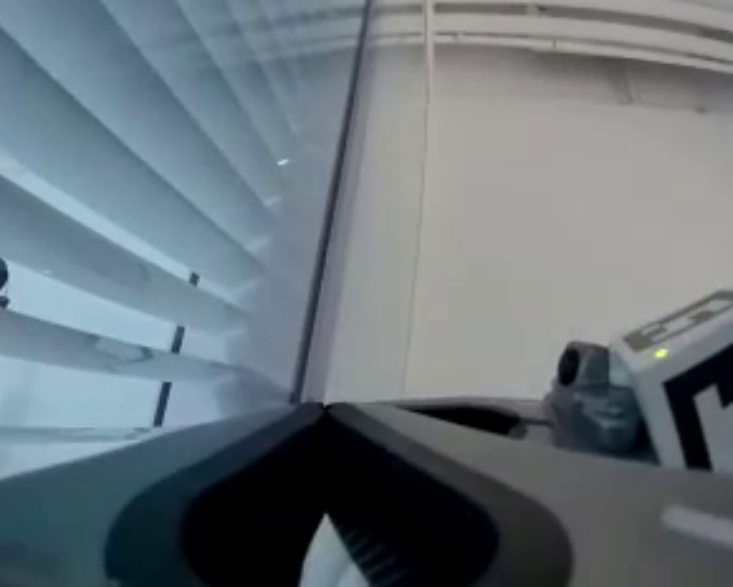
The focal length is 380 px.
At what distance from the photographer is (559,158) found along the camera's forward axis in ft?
5.454

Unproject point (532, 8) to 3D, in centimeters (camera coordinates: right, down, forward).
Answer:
(81.2, -124.4, 139.2)

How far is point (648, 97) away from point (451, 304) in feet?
5.521

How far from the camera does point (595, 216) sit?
5.281 ft

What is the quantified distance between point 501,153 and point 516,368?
0.940 metres

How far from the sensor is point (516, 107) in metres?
1.711

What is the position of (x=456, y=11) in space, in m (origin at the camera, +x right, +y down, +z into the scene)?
(0.446, -1.228, 1.404)

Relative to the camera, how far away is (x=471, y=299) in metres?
1.547

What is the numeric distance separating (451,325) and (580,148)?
3.543ft

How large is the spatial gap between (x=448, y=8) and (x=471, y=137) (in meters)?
0.606

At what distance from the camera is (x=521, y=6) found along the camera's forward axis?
1388 millimetres

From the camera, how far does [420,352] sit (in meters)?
1.511

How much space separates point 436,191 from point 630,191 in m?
0.966

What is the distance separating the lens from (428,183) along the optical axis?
162.4 cm

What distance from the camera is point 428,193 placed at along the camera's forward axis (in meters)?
1.618

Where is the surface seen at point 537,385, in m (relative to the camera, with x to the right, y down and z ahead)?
(0.668, 0.376, 1.504)

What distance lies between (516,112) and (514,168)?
0.328 m

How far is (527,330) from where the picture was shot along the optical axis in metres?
1.533
